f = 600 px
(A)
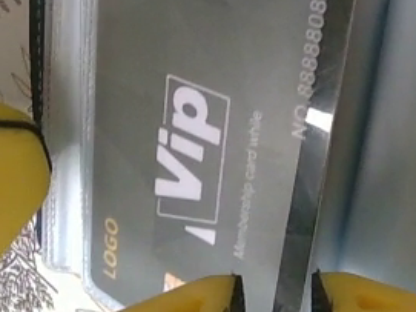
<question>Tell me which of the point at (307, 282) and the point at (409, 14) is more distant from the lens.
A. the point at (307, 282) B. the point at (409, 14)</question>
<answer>A. the point at (307, 282)</answer>
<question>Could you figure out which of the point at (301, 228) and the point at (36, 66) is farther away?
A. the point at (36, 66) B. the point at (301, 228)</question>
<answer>A. the point at (36, 66)</answer>
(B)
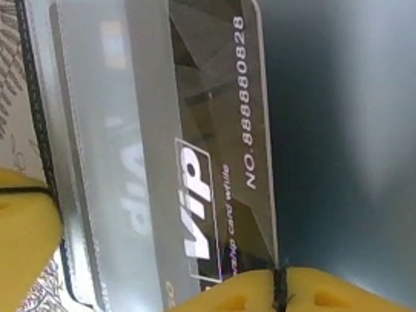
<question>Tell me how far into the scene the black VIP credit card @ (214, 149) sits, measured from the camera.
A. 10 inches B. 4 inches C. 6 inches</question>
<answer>B. 4 inches</answer>
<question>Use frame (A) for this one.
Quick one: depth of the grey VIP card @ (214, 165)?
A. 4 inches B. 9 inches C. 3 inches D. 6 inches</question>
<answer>A. 4 inches</answer>
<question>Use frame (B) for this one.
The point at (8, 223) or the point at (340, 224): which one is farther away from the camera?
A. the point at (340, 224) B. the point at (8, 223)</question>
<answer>B. the point at (8, 223)</answer>
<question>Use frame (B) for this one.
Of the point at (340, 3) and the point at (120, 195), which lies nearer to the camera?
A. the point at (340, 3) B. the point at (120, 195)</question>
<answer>A. the point at (340, 3)</answer>
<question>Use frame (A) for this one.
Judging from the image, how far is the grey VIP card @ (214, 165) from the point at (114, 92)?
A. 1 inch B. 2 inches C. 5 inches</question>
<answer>A. 1 inch</answer>
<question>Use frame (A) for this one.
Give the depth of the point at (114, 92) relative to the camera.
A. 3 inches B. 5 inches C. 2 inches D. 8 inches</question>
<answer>B. 5 inches</answer>
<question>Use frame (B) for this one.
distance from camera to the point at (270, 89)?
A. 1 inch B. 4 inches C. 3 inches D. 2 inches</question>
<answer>B. 4 inches</answer>
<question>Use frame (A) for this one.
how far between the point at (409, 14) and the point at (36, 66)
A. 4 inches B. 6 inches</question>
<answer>A. 4 inches</answer>
